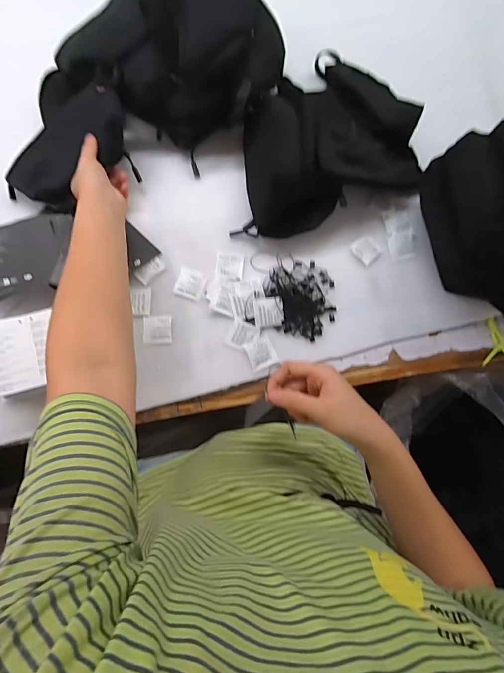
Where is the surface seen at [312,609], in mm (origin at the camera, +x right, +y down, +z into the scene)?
(42, 189, 256)

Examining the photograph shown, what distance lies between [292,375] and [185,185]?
34.8cm

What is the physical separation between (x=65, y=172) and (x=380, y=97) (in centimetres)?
43.6

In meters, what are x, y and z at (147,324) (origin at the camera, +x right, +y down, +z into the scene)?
(-0.146, -0.016, 0.512)

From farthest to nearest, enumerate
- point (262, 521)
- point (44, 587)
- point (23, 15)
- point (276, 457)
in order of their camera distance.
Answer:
point (23, 15) → point (276, 457) → point (262, 521) → point (44, 587)

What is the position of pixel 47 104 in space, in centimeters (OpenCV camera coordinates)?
(-30.5, -34.5, 54.8)

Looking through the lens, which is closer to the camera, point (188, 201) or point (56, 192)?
point (56, 192)

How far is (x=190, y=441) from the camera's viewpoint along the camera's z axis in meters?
0.571

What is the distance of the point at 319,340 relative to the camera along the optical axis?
52.5cm

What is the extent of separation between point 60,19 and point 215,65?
51.2 centimetres

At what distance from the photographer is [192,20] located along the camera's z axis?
46.9cm

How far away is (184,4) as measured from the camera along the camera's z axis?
465mm

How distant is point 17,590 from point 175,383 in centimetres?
32.6

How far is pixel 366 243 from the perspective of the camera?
1.811 ft

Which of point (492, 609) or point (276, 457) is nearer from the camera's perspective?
point (492, 609)

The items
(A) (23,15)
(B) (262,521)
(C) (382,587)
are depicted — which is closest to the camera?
(C) (382,587)

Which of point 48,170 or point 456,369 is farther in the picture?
point 456,369

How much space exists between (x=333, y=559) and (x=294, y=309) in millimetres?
310

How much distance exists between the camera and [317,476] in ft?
1.518

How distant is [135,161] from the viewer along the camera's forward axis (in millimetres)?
554

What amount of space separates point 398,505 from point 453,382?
0.910 ft

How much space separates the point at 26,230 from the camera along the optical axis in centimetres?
50.0

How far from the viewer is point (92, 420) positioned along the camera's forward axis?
26.8 cm
